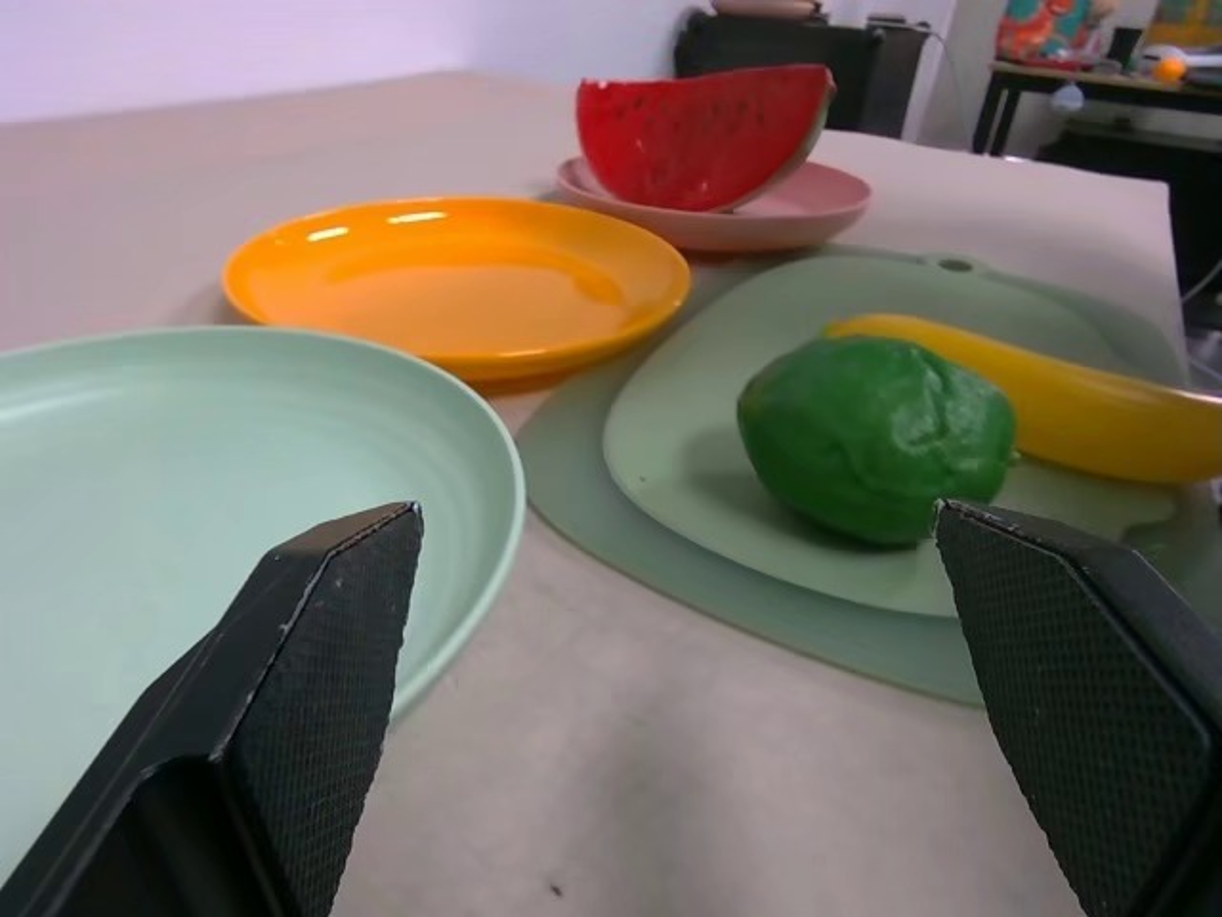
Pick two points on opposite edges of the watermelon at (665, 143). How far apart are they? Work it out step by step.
Real size ≈ 13.7 cm
Endpoints: (583, 150), (817, 132)
Size in pixels = √((817 - 583)² + (150 - 132)²) = 235 px
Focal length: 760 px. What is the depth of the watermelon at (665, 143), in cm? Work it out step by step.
Depth = focal length · real size / size in pixels = 760 · 13.7 / 235 = 44.3 cm
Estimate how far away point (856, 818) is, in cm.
14.0
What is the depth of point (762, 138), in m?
0.414
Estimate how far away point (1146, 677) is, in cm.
6.3
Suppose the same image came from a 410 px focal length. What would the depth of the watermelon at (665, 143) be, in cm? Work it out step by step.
Depth = focal length · real size / size in pixels = 410 · 13.7 / 235 = 23.9 cm
